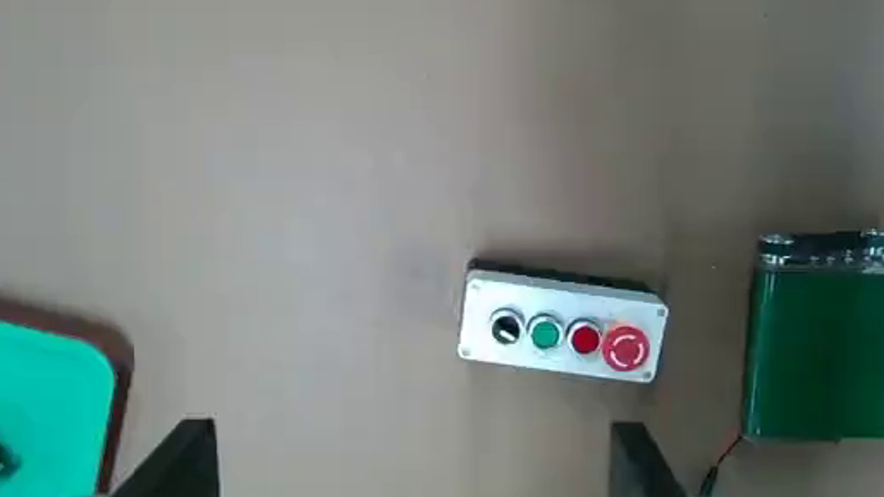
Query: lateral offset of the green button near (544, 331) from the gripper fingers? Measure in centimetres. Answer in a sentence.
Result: Lining my fingers up with the green button near (544, 331) takes a sideways move of 7.7 centimetres to the right.
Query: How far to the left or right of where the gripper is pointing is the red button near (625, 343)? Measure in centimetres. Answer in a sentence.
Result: The horizontal offset in the image from the tool tip to the red button near (625, 343) is 14.3 centimetres to the right.
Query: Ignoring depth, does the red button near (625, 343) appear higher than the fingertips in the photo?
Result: Yes.
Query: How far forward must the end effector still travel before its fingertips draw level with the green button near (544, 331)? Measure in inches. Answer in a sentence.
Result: The forward offset of the green button near (544, 331) from the gripper's fingertips along the approach axis is 15.4 inches.
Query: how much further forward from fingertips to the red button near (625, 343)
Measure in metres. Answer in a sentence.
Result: Along where the gripper points, the separation between its tips and the red button near (625, 343) is 0.385 metres.
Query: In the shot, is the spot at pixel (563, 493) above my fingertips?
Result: No.
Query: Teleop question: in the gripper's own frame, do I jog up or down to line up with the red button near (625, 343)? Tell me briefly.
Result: Move the gripper down.
